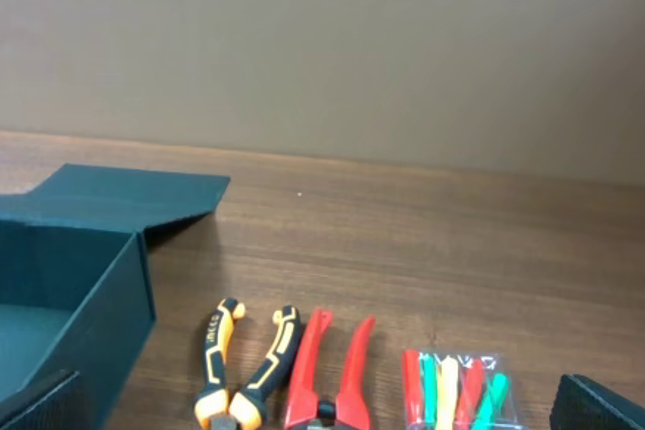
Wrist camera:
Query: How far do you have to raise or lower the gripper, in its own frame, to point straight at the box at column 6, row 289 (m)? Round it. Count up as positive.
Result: -0.12
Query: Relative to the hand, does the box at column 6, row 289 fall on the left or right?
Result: left
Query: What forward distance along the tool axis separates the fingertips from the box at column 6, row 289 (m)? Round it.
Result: 0.22
